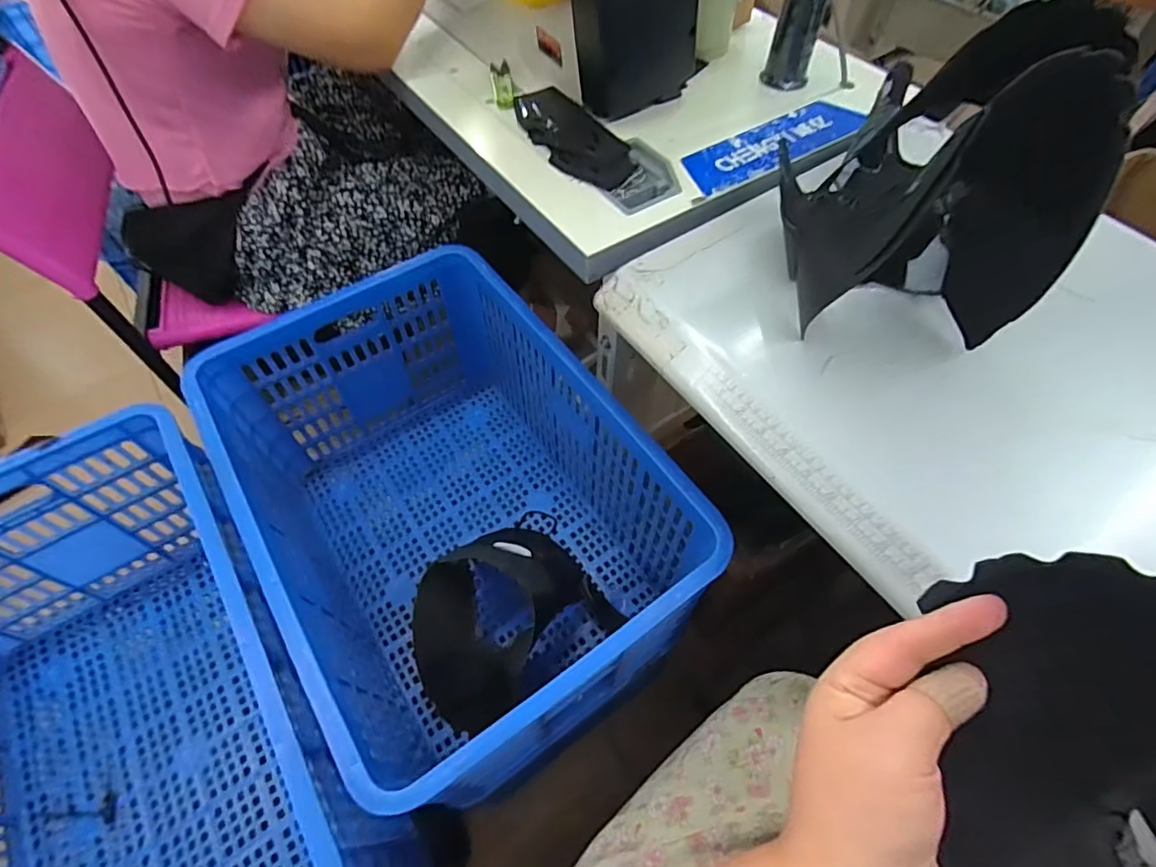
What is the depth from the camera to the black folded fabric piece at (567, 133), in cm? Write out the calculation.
Edges: (517, 96), (623, 184)
True span across the line of sight: about 16.2 cm
Span in the image = sqrt((623 - 517)^2 + (184 - 96)^2) = 138 px
Focal length: about 560 px
Depth = focal length * true span / span in the image = 560 * 16.2 / 138 = 65.7 cm
